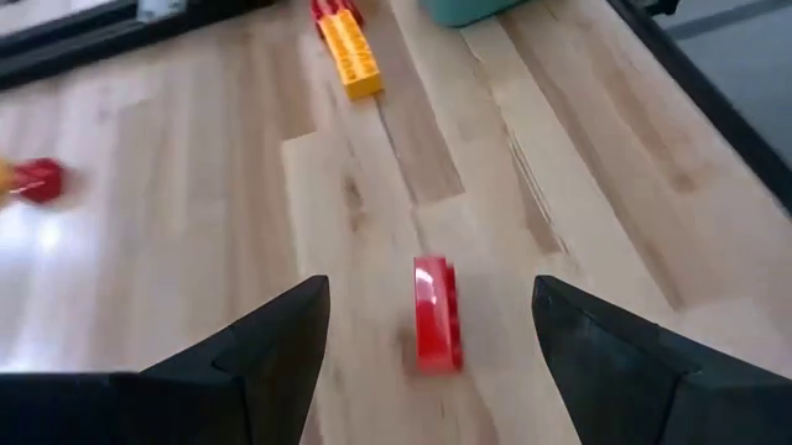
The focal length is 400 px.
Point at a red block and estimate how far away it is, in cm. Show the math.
Position in the image: (438, 334)
Edges: (435, 258), (440, 373)
Size in the image = sqrt((440 - 435)^2 + (373 - 258)^2) = 115 px
True size ≈ 6.6 cm
Distance from the camera = focal length * true size / size in the image = 400 * 6.6 / 115 = 23.0 cm
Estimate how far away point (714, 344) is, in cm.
22.3
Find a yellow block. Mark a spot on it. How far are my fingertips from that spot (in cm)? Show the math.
Where the fingertips would meet: pixel (435, 296), depth ≈ 11.0 cm
Yellow block: pixel (355, 63), depth ≈ 34.4 cm
Forward = object depth - fingertip depth = 34.4 - 11.0 = 23.4 cm
Right of the fingertips ≈ -4.7 cm
Down from the fingertips ≈ -15.9 cm
Straight-line distance = sqrt(forward^2 + right^2 + down^2) = sqrt(23.4^2 + (-4.7)^2 + (-15.9)^2) = 28.7 cm
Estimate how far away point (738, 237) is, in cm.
24.7
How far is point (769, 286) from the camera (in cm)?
23.1
